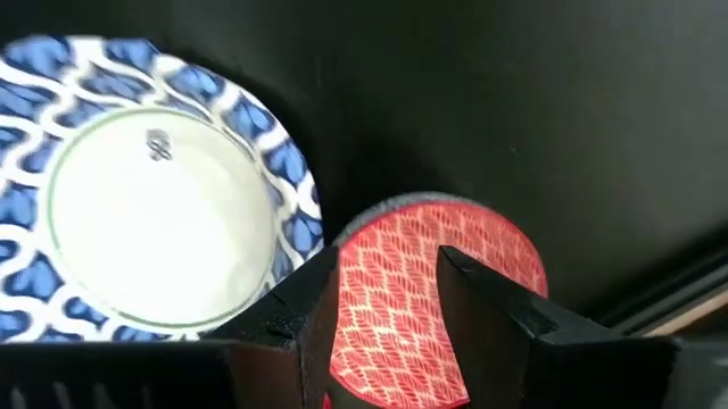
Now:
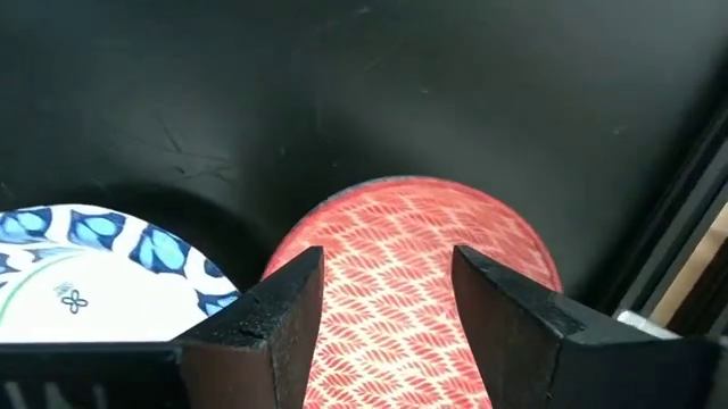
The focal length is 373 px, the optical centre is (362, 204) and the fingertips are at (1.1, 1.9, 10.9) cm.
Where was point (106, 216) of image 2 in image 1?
[264, 112]
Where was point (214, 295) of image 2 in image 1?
[308, 216]
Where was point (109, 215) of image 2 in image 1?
[266, 112]
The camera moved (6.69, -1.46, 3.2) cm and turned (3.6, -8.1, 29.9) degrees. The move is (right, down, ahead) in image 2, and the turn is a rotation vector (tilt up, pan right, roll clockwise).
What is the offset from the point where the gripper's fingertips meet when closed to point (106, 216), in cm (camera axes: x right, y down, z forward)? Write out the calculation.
In image 1: (264, 112)
Lens distortion: small
Without the rotation = (264, 112) rotated by (-3.6, 8.1, -29.9) degrees = (292, 183)
Disparity in x = 292 − 106 = 186 px
Pixels from centre = 292 − 362 = -70 px
Depth = (focal length × move right − pixels from centre × move ahead) ÷ disparity = (373 × 6.69 − (-70) × 3.2) ÷ 186 = (2495.37 − (-224)) ÷ 186 = 2719.37 ÷ 186 = 14.6 cm
Right of the camera ≈ -10.2 cm
Down from the camera ≈ 0.5 cm
Offset = (right, down, depth) − fingertips = (-10.2, 0.5, 14.6) − (1.1, 1.9, 10.9) = (-11.3, -1.4, 3.7) cm
Between the fingers? no
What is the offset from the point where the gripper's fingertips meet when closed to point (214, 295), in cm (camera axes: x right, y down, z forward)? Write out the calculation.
In image 1: (308, 216)
Lens distortion: small
Without the rotation = (308, 216) rotated by (-3.6, 8.1, -29.9) degrees = (378, 250)
Disparity in x = 378 − 214 = 164 px
Pixels from centre = 378 − 362 = 16 px
Depth = (focal length × move right − pixels from centre × move ahead) ÷ disparity = (373 × 6.69 − 16 × 3.2) ÷ 164 = (2495.37 − 51.2) ÷ 164 = 2444.17 ÷ 164 = 14.9 cm
Right of the camera = (x − centre x) × depth ÷ focal length = (214 − 362) × 14.9 ÷ 373 = -5.9 cm
Down from the camera = (y − centre y) × depth ÷ focal length = (295 − 204) × 14.9 ÷ 373 = 3.6 cm
Offset = (right, down, depth) − fingertips = (-5.9, 3.6, 14.9) − (1.1, 1.9, 10.9) = (-7.0, 1.7, 4.0) cm
Between the fingers? no
